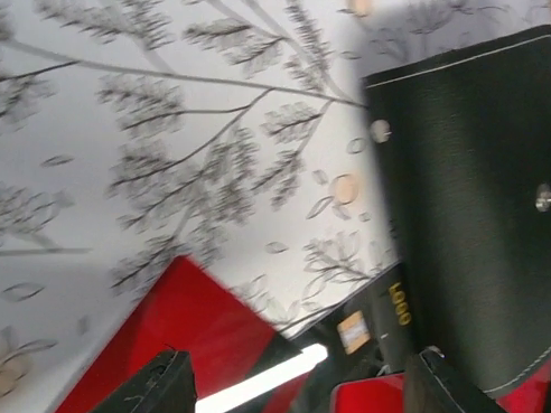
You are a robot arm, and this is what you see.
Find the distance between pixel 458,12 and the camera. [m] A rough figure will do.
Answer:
0.16 m.
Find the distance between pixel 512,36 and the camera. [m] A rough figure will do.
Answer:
0.14 m.
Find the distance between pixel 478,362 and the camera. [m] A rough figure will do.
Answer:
0.15 m.
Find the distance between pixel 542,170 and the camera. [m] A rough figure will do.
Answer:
0.15 m.
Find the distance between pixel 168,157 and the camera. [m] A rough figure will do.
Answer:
0.11 m.
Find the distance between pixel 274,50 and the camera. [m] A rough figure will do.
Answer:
0.13 m.
